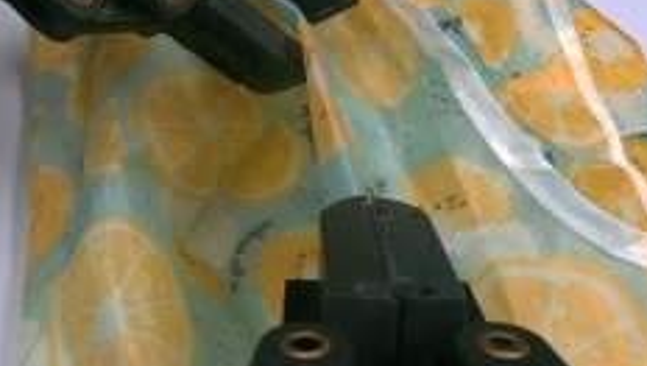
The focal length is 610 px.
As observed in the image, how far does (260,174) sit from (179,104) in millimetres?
35

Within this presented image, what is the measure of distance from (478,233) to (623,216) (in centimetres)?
5.5

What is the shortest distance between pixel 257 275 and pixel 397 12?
99mm

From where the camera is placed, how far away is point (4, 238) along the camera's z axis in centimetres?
20.7

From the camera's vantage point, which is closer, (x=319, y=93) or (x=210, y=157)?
(x=319, y=93)

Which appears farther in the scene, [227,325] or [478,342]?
[227,325]

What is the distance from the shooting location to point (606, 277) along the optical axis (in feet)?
0.567

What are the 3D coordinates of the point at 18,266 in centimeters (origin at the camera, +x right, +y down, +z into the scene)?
(-10.3, 2.8, 20.2)

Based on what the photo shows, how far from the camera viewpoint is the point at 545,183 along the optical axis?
0.616 ft

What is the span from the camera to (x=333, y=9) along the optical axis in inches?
7.26

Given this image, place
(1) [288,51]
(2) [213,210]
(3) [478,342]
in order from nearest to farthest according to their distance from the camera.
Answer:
(3) [478,342] < (1) [288,51] < (2) [213,210]

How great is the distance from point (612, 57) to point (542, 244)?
0.442 ft

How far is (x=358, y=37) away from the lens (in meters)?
0.207

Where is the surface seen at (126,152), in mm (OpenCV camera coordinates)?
(-60, -9, 184)

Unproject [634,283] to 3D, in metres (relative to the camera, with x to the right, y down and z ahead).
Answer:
(0.090, 0.029, 0.174)

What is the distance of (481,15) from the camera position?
24.9 cm

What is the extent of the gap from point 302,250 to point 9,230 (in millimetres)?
105

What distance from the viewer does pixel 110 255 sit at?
0.163 meters

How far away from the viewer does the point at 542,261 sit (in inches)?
6.80

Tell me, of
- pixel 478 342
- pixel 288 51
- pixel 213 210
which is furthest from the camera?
pixel 213 210

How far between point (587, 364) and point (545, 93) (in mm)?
110

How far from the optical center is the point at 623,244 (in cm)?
18.1
